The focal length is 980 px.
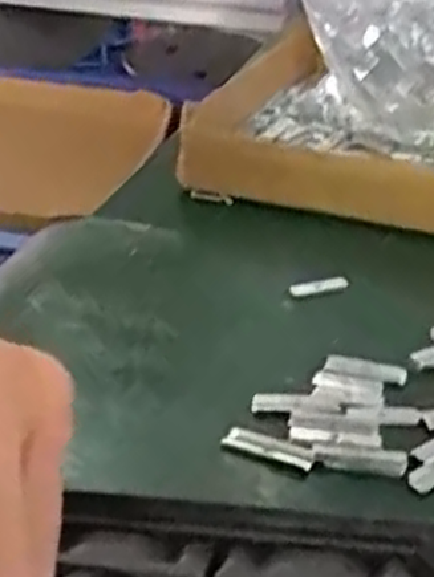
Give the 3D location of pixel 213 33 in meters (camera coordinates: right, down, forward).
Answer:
(-0.004, -0.245, 0.941)

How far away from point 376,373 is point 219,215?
0.542ft

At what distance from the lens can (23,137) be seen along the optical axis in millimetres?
1036

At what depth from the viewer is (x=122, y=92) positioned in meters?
1.002

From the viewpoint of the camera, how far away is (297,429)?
0.322 metres

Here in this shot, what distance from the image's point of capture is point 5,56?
41.30 inches

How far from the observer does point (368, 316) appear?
1.474ft

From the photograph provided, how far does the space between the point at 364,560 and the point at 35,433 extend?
7.2cm

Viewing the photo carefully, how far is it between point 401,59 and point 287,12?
43.7 cm

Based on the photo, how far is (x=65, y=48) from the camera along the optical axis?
3.324ft

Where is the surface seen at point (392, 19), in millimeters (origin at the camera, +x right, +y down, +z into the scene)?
(89, -137, 490)

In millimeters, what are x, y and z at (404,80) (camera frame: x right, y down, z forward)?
(95, -106, 492)

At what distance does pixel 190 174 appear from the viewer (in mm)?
489

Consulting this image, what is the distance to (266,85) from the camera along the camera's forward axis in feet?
3.126

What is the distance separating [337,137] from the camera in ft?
1.840

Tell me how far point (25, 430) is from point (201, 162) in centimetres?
32.4
